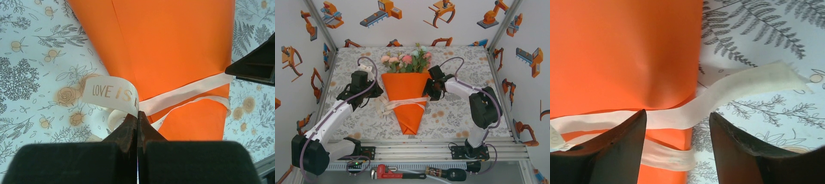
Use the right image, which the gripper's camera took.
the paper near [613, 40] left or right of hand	left
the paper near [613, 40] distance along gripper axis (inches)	1.3
